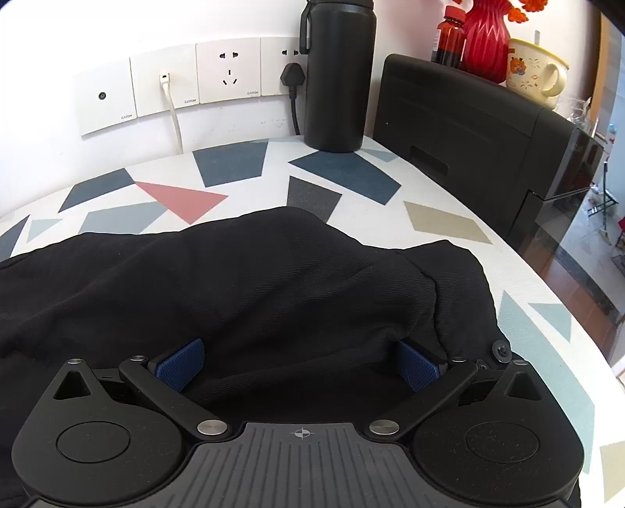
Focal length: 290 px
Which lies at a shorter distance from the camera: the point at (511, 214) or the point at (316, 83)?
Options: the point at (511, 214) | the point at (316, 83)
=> the point at (511, 214)
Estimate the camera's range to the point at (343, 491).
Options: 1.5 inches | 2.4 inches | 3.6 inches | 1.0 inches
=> 1.5 inches
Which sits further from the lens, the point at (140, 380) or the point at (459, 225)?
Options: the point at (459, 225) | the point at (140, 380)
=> the point at (459, 225)
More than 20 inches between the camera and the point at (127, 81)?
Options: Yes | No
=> No
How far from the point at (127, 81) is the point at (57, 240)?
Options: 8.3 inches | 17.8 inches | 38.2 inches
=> 8.3 inches
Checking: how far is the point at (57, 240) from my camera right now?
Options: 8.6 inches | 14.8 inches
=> 8.6 inches
